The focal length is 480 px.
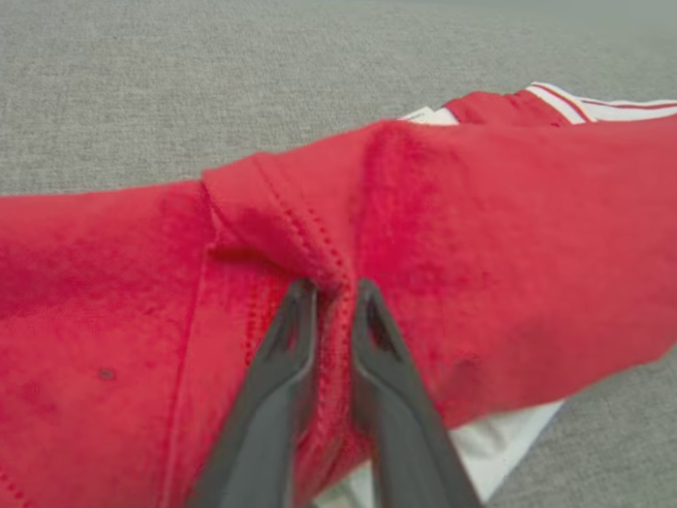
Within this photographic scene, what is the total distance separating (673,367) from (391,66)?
16.5 cm

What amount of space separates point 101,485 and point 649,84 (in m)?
0.31

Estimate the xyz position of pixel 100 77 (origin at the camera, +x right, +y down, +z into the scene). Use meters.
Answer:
(-0.093, -0.069, 0.182)

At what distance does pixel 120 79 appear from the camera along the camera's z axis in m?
0.18

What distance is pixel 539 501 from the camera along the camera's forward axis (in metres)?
0.11

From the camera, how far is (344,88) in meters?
0.20

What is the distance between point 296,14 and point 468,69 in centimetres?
9.5

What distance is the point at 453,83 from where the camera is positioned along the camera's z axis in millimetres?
222

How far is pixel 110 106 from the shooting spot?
0.559ft

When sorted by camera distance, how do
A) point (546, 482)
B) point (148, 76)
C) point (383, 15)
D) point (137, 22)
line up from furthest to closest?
point (383, 15), point (137, 22), point (148, 76), point (546, 482)

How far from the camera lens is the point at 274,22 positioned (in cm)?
24.2

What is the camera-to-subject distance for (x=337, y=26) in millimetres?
248

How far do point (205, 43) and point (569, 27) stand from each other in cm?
23.6

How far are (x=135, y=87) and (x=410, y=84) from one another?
0.12 m

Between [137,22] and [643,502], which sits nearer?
[643,502]

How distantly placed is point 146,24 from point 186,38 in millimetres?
23

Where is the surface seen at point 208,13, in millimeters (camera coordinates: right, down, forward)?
(-66, -122, 239)

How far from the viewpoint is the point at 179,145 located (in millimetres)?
163

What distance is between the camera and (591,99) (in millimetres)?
234

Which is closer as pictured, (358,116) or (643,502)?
(643,502)

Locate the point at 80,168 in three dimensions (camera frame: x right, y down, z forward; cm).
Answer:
(-8.3, -2.8, 14.8)

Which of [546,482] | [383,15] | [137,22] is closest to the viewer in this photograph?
[546,482]

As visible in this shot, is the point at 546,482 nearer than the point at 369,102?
Yes
